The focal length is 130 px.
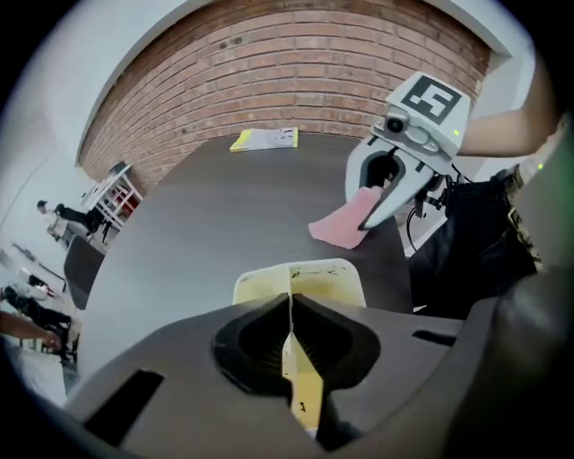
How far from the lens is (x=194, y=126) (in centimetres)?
58.8

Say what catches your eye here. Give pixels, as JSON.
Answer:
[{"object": "yellow box", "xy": [316, 273]}]

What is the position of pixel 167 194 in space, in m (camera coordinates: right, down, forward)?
(-0.411, -0.113, 0.366)

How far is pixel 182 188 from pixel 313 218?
0.424m

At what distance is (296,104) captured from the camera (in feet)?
1.528

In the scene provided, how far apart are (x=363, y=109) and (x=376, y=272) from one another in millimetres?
632

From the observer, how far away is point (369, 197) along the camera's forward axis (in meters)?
0.118

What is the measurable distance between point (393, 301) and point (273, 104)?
0.766 metres

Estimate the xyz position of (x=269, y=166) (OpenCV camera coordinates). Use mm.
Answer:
(-56, -185, 388)

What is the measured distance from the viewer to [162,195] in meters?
0.365

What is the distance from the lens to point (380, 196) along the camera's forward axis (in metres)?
0.122

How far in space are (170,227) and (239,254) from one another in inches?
8.64

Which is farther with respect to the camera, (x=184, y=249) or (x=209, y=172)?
(x=209, y=172)

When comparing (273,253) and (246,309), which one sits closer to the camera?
(246,309)

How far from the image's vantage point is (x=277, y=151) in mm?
449

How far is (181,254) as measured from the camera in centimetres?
23.5

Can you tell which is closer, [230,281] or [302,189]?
[230,281]

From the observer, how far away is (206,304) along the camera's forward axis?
18.1 centimetres
